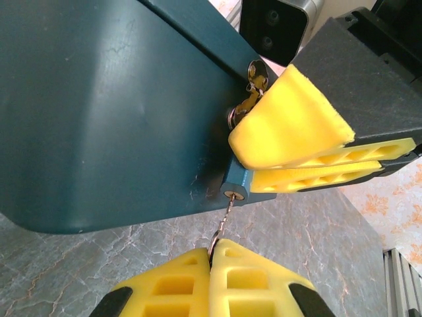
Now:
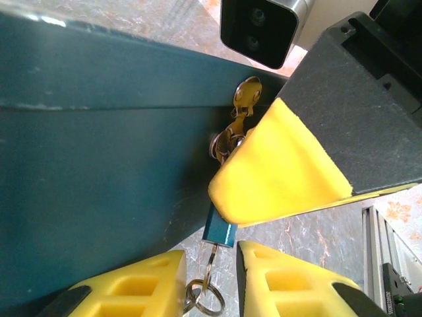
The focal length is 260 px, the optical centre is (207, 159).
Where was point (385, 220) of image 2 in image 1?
[409, 264]
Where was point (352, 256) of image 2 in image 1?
[373, 297]
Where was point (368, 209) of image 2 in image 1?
[390, 251]
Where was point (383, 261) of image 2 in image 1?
[409, 307]
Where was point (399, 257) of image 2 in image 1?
out of view
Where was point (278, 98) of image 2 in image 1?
moved
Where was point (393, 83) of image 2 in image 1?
moved
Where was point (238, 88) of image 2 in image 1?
moved
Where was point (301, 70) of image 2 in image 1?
moved
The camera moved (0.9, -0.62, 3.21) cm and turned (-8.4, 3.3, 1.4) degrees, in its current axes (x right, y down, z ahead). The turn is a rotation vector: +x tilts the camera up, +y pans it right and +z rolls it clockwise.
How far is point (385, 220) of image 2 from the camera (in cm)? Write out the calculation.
Same point in image 1: (409, 264)
Lens distortion: small
With the camera's turn undone = (409, 264) rotated by (8.4, -3.3, -1.4) degrees = (380, 214)
Disparity in y = 214 − 220 = -6 px, too small to triangulate
Depth by eye ≈ 62.8 cm
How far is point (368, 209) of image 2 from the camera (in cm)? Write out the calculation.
Same point in image 1: (390, 251)
Lens distortion: small
With the camera's turn undone = (390, 251) rotated by (8.4, -3.3, -1.4) degrees = (364, 203)
Disparity in y = 203 − 209 = -6 px, too small to triangulate
Depth by eye ≈ 62.6 cm
